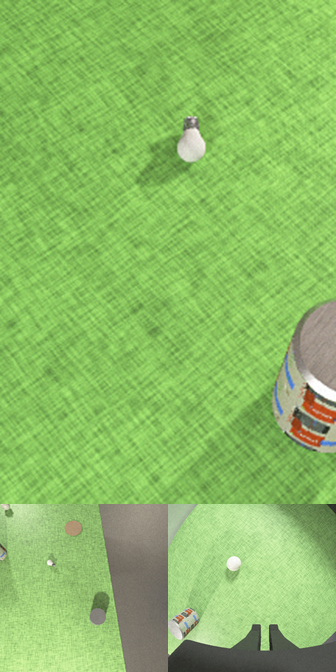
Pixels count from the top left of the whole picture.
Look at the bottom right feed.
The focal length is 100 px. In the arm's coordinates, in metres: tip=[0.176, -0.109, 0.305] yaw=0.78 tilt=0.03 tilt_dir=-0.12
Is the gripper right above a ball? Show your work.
Ball: pixel (233, 563)
Spot straight below the gripper: (263, 587)
Gap right in the picture ≈ -0.075 m
Gap up in the picture ≈ 0.070 m
Picture right, in the arm's axes = (cos(yaw), sin(yaw)) = (cos(0.78), sin(0.78)) = (0.711, 0.703)
Picture up, in the arm's axes = (-sin(yaw), cos(yaw)) = (-0.703, 0.711)
Move = gap right × picture right + gap up × picture up = -0.075 × (0.711, 0.703) + 0.070 × (-0.703, 0.711) = (-0.103, -0.003) m
New position = tip + move = (0.176, -0.109) + (-0.103, -0.003) = (0.073, -0.112) m
Length of the move = √((-0.103)² + (-0.003)²) = 0.103 m
Lined up (within 0.02 m)? 0.103 ≥ 0.02, so no
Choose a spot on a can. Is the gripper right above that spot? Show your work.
Can: pixel (183, 623)
Spot straight below the gripper: (263, 587)
Gap right in the picture ≈ -0.245 m
Gap up in the picture ≈ -0.091 m
Picture right, in the arm's axes = (cos(yaw), sin(yaw)) = (cos(0.78), sin(0.78)) = (0.711, 0.703)
Picture up, in the arm's axes = (-sin(yaw), cos(yaw)) = (-0.703, 0.711)
Move = gap right × picture right + gap up × picture up = -0.245 × (0.711, 0.703) + (-0.091) × (-0.703, 0.711) = (-0.110, -0.237) m
New position = tip + move = (0.176, -0.109) + (-0.110, -0.237) = (0.066, -0.346) m
Length of the move = √((-0.110)² + (-0.237)²) = 0.261 m
Lined up (within 0.02 m)? 0.261 ≥ 0.02, so no
